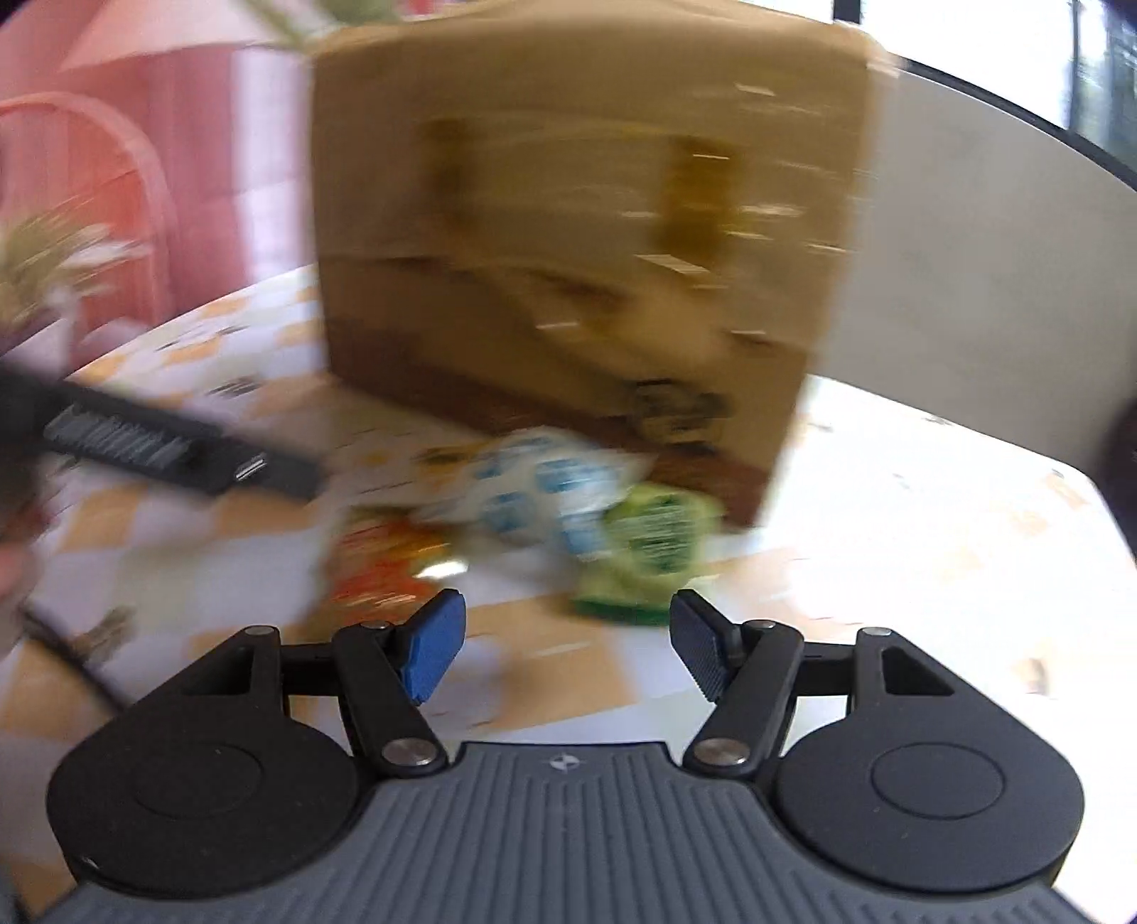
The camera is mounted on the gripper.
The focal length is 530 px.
is a 70 mm opening between the fingers too small for the green packet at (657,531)? Answer in JSON.
Answer:
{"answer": false}
Direction in the image for moving the green packet to the brown cardboard box at (582,216)? Answer up or down. Answer in JSON.
Answer:
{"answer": "up"}
